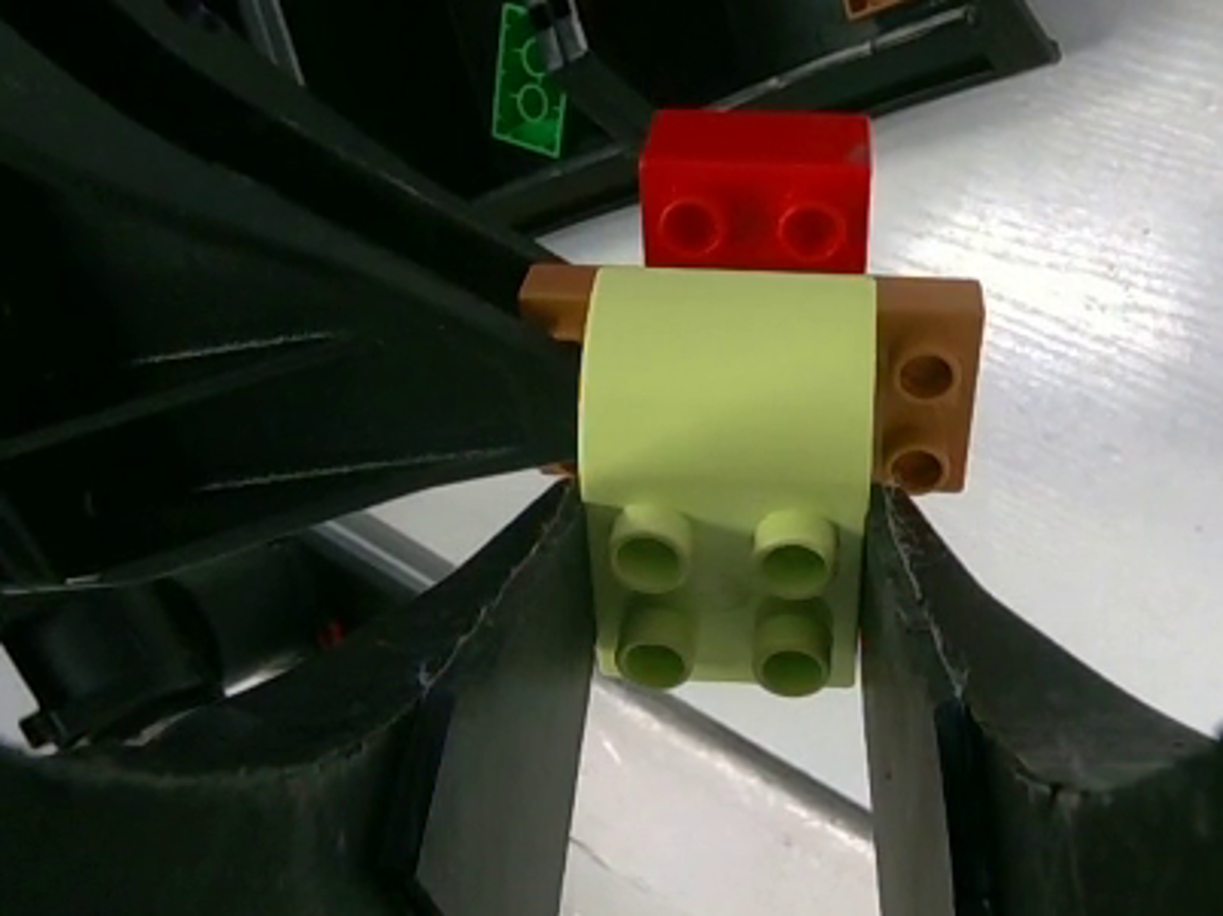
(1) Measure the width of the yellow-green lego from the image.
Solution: about 0.033 metres
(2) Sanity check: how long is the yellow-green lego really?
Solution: about 0.051 metres
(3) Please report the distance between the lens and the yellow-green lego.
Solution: about 0.135 metres
